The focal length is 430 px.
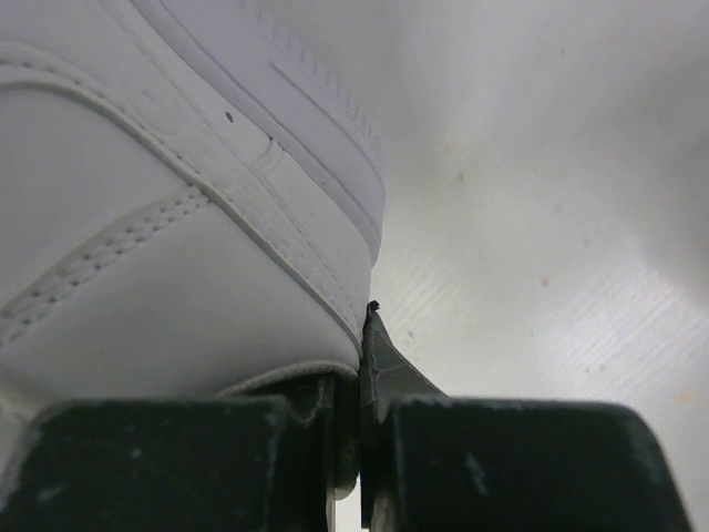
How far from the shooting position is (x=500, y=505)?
3.0 cm

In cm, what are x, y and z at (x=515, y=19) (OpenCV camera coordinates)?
(5.9, -9.0, 15.6)

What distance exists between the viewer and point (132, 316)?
0.225 feet

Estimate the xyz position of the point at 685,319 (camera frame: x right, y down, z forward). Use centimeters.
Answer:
(14.5, 2.3, 18.8)

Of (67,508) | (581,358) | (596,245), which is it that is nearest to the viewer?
(67,508)

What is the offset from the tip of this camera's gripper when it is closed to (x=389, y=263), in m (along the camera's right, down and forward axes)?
(0.018, -0.019, 0.054)

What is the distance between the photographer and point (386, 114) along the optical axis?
0.581 ft

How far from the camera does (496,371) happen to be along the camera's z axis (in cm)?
21.6

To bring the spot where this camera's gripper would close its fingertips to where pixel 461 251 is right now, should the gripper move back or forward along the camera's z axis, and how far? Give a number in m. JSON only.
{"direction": "forward", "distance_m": 0.045}

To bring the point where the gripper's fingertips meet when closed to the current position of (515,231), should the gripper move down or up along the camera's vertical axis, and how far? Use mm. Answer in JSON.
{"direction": "up", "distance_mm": 33}

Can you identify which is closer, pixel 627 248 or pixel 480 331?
pixel 627 248

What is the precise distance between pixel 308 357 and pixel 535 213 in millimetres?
132

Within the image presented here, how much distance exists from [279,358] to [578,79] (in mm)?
151

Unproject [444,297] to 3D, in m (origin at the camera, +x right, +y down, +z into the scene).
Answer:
(0.043, 0.014, 0.205)

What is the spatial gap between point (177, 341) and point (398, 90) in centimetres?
13.8

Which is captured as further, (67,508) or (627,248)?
(627,248)

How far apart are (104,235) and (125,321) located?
0.046ft

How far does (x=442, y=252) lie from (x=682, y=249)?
0.321 ft

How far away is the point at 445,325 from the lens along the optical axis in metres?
0.21

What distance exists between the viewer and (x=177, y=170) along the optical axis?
7.7cm

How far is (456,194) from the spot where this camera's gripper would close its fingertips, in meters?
0.07

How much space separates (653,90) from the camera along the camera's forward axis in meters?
0.16

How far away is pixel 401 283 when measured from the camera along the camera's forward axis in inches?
8.12

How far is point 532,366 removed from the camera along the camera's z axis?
211mm

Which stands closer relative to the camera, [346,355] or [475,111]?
[346,355]

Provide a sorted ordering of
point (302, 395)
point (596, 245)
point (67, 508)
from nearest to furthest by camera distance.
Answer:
point (67, 508) < point (302, 395) < point (596, 245)
